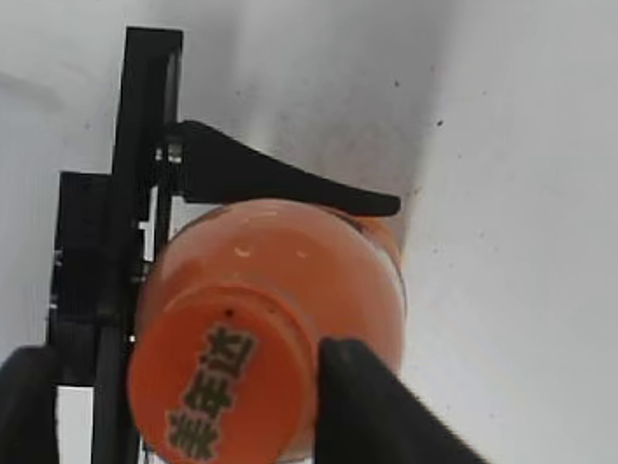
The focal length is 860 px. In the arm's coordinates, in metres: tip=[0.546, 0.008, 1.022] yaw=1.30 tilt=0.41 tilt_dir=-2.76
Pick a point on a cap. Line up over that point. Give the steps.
Cap: pixel (217, 389)
Where the gripper would land: (210, 378)
Gap right in the image ≈ 0.001 m
Gap up in the image ≈ -0.002 m
Image right, in the arm's axes = (cos(yaw), sin(yaw)) = (cos(1.30), sin(1.30)) = (0.267, 0.964)
Image up, in the arm's axes = (-sin(yaw), cos(yaw)) = (-0.964, 0.267)
Move = gap right · image right + gap up · image up = 0.001 · (0.267, 0.964) + (-0.002) · (-0.964, 0.267) = (0.002, 0.000) m
New position = tip + move = (0.546, 0.008) + (0.002, 0.000) = (0.548, 0.008) m
Length of the move = √(0.002² + 0.000²) = 0.002 m
Already lined up (within 0.02 m)? 0.002 < 0.02, so yes
